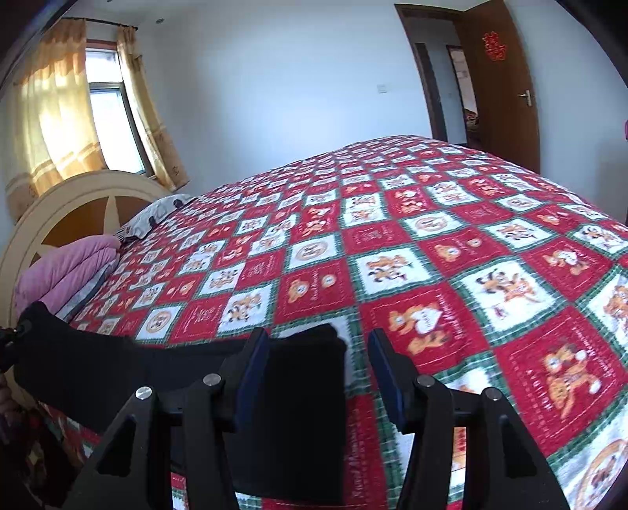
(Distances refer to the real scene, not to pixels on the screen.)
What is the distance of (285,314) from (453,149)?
88.1cm

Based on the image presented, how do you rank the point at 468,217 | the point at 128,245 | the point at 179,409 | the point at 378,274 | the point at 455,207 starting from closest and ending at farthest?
the point at 179,409
the point at 378,274
the point at 468,217
the point at 455,207
the point at 128,245

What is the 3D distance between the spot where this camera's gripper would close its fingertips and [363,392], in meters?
0.072

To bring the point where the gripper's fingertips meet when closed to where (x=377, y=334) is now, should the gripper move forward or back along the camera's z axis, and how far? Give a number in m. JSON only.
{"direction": "back", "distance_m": 0.023}

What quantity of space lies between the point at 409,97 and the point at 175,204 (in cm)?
225.4

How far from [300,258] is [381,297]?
16.3 cm

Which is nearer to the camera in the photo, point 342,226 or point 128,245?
point 342,226

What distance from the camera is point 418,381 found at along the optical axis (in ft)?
0.236

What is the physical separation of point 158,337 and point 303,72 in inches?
92.08

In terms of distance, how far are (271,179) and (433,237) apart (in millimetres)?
903

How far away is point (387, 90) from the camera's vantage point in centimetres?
176.0

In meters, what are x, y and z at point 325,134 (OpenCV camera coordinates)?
(0.088, -1.272, 2.013)

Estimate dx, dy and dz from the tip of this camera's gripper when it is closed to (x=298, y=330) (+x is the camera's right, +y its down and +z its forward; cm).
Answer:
(-2.0, 2.5, 11.1)

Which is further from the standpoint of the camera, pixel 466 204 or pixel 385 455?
pixel 466 204

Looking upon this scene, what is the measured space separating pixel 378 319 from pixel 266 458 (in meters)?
0.154

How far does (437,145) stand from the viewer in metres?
0.799

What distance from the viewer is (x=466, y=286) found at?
197mm

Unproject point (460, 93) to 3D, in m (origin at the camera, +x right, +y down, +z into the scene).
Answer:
(2.443, -2.986, 2.702)

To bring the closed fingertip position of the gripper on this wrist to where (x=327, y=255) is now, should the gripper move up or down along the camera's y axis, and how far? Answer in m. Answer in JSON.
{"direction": "up", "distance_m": 0.056}

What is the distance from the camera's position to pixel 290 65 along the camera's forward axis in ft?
5.260

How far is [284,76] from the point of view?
1667 mm

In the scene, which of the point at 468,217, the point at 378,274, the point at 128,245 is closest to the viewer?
the point at 378,274

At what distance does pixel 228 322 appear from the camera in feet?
0.963

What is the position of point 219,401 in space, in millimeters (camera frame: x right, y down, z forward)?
(-31, 43, 65)

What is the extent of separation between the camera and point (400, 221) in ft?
1.232

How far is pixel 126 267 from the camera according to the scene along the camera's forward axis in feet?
2.186

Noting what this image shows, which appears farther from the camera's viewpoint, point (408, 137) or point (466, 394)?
point (408, 137)
